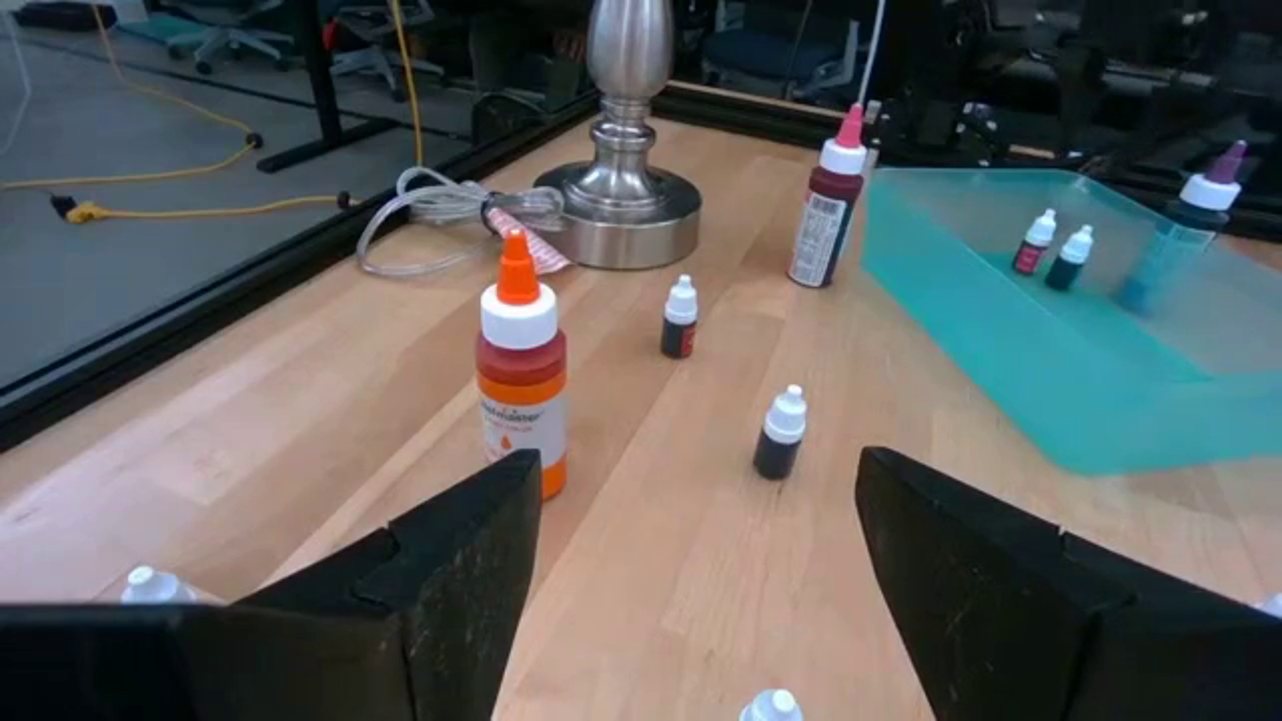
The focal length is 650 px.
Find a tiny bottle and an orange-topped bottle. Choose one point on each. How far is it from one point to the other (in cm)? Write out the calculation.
Tiny bottle: pixel (684, 297), depth ≈ 35.8 cm
Orange-topped bottle: pixel (523, 339), depth ≈ 23.3 cm
Gap in the image plane ≈ 7.1 cm
Depth gap = 35.8 - 23.3 = 12.5 cm
Straight-line distance = √(gap in the image plane² + depth gap²) = √(7.1² + 12.5²) = 14.4 cm
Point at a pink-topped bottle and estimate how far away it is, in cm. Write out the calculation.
Location: (838, 173)
Edge pixels: (806, 286), (858, 105)
Apparent span = √((858 - 806)² + (286 - 105)²) = 188 px
Real span ≈ 12.0 cm
Distance = focal length · real span / apparent span = 650 · 12.0 / 188 = 41.5 cm
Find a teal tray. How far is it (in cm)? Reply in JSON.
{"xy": [1136, 391], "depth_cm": 28.6}
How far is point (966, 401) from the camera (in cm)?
36.9
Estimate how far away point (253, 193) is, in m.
2.55
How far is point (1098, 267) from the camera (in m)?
0.50
